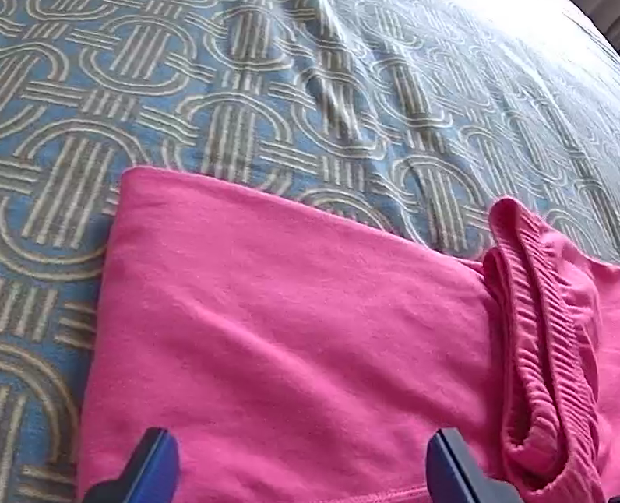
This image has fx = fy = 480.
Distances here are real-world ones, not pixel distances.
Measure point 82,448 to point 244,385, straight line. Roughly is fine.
2in
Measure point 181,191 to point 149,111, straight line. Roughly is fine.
3in
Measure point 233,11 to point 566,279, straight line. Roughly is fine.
11in
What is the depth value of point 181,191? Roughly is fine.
7in
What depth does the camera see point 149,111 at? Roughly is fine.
9in
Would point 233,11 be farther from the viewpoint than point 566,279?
yes
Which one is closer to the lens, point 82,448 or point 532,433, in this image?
point 82,448
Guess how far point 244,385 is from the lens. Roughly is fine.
5in
